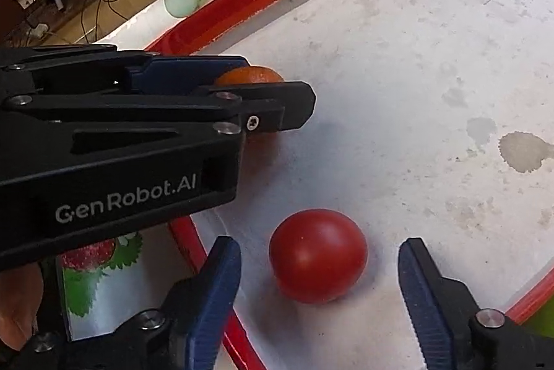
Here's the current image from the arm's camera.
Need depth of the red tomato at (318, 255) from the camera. Around 11.5 cm.
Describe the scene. A round, glossy item rests on a stained, pale surface with a raised edge, between the open jaws of a gripper. Another black gripper with printed lettering reaches in from the left and partly hides a second rounded item. Some cables are visible in the top left corner.
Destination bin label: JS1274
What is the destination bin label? The destination bin label is JS1274.
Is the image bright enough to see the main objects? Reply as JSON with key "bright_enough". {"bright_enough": true}
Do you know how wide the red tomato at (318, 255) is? Around 3.2 cm.
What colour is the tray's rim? The tray's rim is red.
